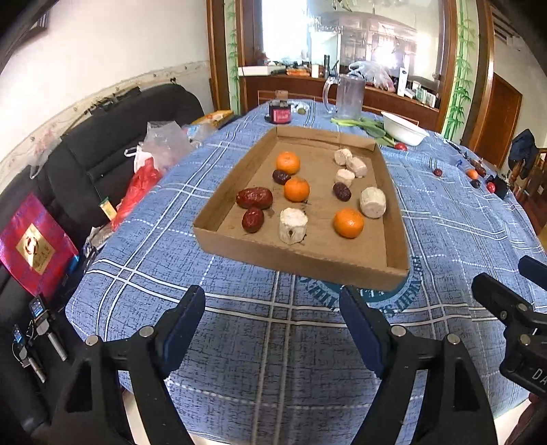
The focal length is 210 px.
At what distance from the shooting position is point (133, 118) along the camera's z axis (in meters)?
0.81

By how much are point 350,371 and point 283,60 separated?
1567 mm

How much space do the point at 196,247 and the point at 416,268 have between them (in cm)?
24.7

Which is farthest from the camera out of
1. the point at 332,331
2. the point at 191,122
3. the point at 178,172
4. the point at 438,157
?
the point at 191,122

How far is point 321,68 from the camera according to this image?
0.93m

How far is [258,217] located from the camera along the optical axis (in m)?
0.23

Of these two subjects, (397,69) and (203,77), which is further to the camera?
(203,77)

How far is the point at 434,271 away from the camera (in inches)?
7.34

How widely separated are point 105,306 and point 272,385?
0.16 m

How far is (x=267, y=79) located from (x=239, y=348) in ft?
4.42

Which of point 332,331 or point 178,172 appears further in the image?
point 178,172

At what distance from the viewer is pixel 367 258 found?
0.20 m

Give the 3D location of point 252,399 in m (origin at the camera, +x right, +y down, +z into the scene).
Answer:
(-0.014, 0.117, 0.111)

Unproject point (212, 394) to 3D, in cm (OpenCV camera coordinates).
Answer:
(-4.3, 11.7, 11.1)

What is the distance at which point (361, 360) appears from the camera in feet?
0.43

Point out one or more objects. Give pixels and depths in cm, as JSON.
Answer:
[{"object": "tray", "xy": [301, 263], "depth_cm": 17.7}]

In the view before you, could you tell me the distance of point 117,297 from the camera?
0.15 m

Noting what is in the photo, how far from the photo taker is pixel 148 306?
15.4 cm
